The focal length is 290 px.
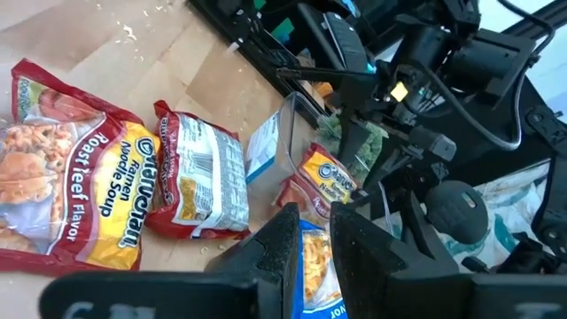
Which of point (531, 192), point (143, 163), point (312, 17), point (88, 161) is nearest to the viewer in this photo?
point (88, 161)

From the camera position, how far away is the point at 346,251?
82 mm

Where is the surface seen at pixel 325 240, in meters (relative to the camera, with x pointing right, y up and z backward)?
(0.029, -0.058, -0.213)

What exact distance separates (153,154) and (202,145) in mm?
51

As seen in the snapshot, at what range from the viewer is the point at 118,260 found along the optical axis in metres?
0.203

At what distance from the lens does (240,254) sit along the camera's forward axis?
0.066m

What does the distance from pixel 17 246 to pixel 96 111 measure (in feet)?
0.361

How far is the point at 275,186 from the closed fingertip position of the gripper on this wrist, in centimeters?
23.2

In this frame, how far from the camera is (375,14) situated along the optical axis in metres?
3.452

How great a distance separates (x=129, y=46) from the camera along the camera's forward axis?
32.6 cm

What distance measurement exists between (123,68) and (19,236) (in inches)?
8.00

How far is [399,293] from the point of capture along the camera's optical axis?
0.053 metres

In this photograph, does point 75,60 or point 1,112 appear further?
point 75,60

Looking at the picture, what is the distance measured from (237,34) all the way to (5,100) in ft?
1.221

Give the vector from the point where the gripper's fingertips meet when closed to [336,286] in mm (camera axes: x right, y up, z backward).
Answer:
(26, -69, -94)

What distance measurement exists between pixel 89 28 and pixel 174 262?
254mm

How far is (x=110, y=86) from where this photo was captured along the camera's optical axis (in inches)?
11.10

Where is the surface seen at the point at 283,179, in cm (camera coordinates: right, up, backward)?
(-0.2, -1.9, -32.4)

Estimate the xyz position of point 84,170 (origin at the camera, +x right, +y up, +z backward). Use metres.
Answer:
(-0.139, -0.006, -0.196)

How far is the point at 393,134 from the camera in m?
0.353

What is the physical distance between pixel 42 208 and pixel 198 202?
0.107m

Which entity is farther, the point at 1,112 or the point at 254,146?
the point at 254,146

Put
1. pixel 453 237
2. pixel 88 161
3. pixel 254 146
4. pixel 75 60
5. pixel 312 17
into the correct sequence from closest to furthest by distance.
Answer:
pixel 88 161, pixel 75 60, pixel 254 146, pixel 312 17, pixel 453 237

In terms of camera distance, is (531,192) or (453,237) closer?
(453,237)

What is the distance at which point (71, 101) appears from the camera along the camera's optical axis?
0.711 feet

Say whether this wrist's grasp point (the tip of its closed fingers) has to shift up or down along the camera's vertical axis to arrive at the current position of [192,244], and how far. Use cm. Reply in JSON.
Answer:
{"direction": "down", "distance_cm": 5.9}

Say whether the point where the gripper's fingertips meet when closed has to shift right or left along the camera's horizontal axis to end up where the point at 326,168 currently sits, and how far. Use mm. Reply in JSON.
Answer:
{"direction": "right", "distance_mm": 37}
